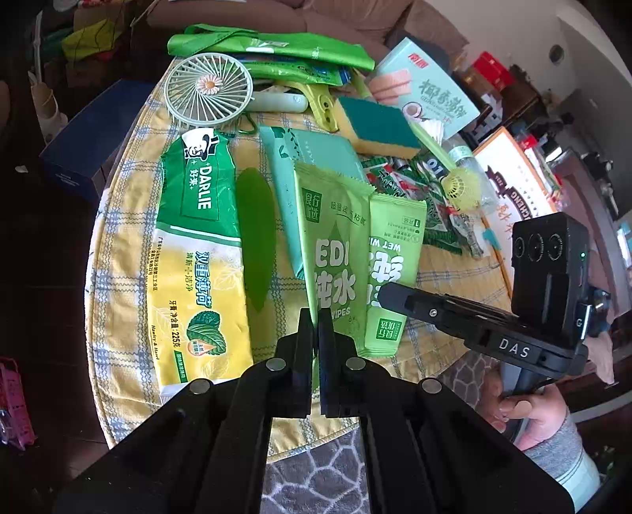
**Give the depth of the spot at (x=379, y=247) relative to the camera.
Options: 0.31 metres | 0.15 metres | 0.22 metres | 0.11 metres**
0.15 metres

**Looking at this photo, what's the depth of the spot at (x=371, y=365)?
Options: 0.08 metres | 0.14 metres | 0.04 metres | 0.02 metres**
0.08 metres

**How far back from the lens is the spot at (x=448, y=382)?
Options: 0.20 metres | 0.11 metres**
0.20 metres

**Say the depth of the spot at (x=454, y=130).
Options: 0.70 metres | 0.11 metres | 0.21 metres | 0.38 metres**
0.38 metres

